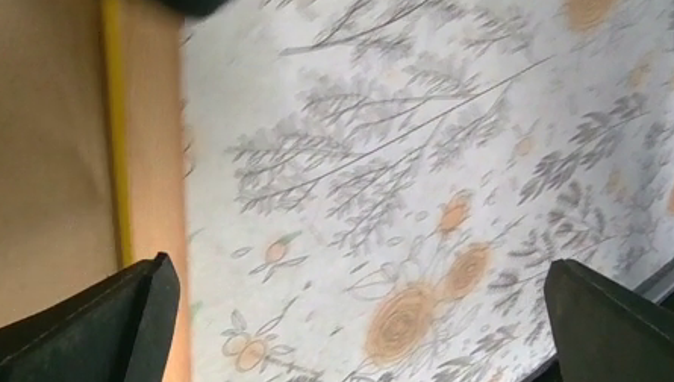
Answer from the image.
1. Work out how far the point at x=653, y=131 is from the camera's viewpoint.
Around 36.7 cm.
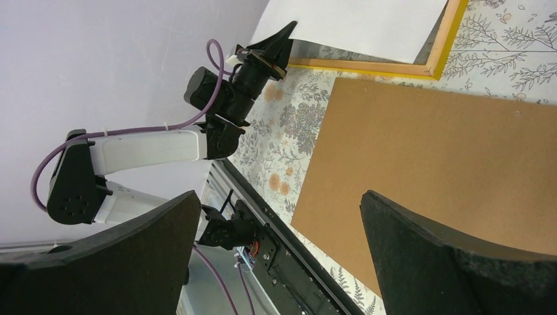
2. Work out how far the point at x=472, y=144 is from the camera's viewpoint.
Around 34.3 cm.
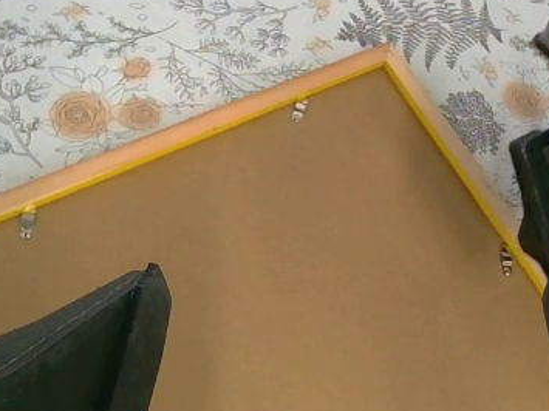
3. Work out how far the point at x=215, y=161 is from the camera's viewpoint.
Around 48.5 cm.
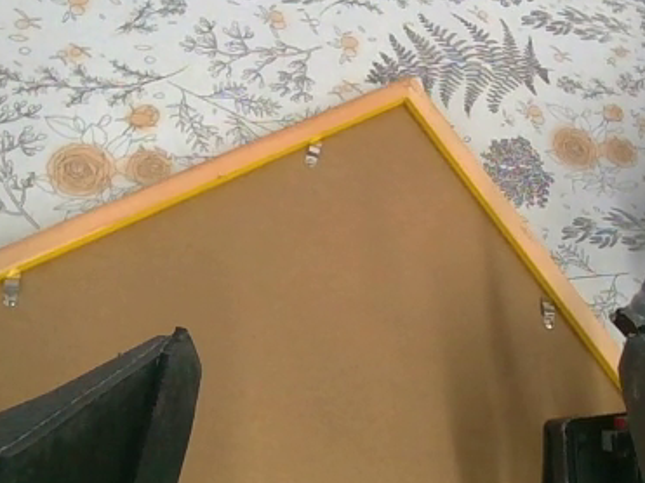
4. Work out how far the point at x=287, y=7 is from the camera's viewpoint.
Around 58.1 cm.
